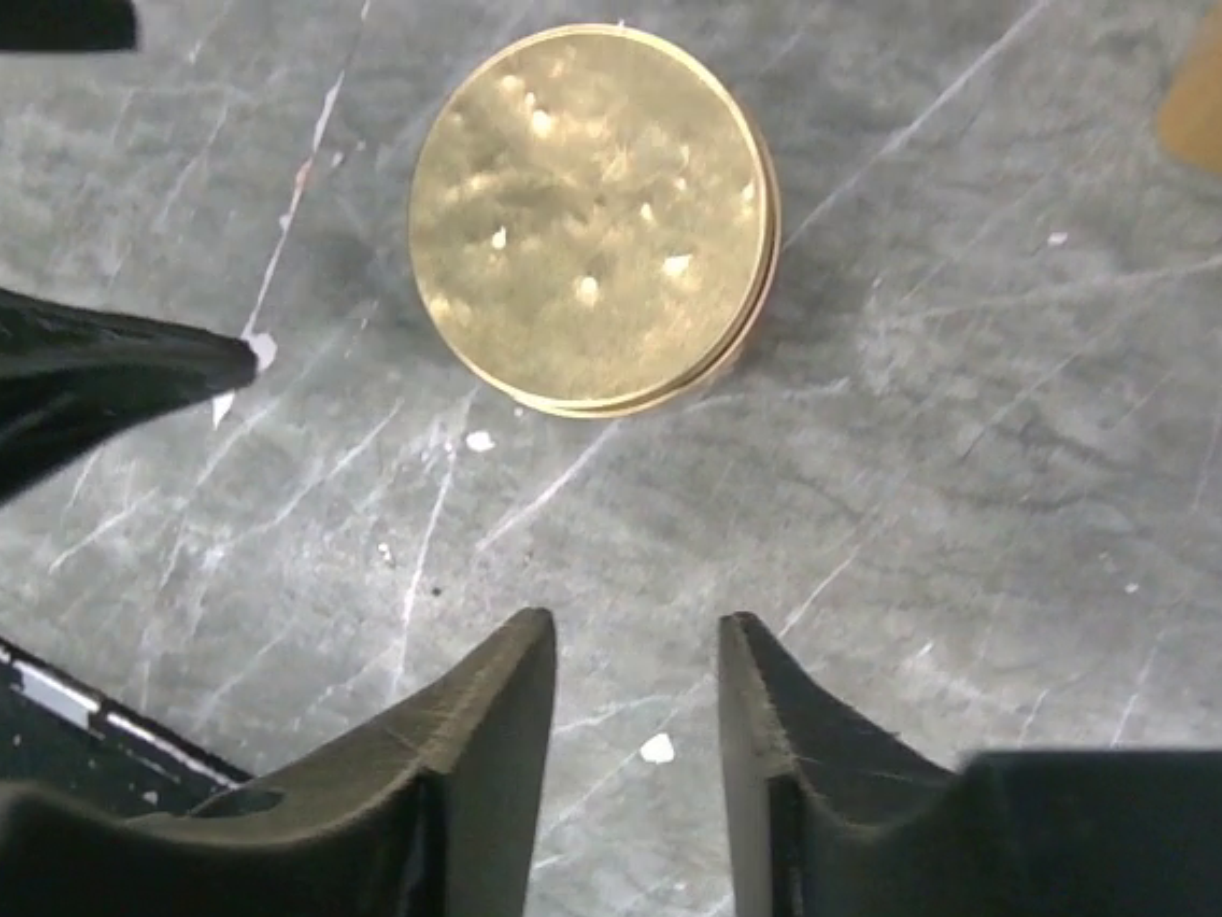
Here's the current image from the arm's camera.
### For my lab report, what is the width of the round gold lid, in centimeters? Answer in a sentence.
The round gold lid is roughly 8.1 centimetres across.

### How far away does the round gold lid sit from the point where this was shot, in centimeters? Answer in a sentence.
The picture puts the round gold lid at a depth of 20.3 centimetres.

